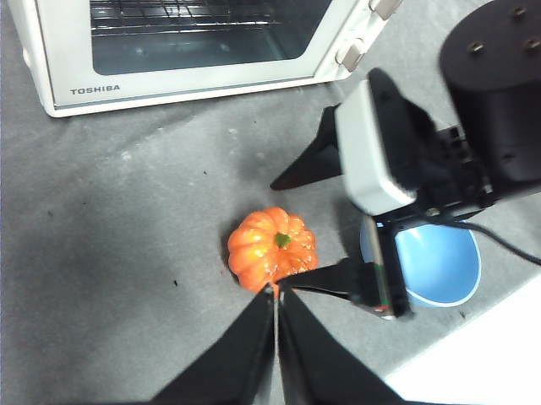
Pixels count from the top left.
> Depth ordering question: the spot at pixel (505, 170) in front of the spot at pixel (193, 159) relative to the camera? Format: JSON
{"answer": true}
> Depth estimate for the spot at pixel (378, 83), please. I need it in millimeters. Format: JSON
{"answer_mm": 212}
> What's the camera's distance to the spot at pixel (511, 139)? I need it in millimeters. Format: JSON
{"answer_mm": 178}
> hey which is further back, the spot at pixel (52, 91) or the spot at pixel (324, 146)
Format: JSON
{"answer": "spot at pixel (52, 91)"}
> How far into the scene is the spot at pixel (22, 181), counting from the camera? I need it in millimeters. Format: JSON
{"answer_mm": 337}
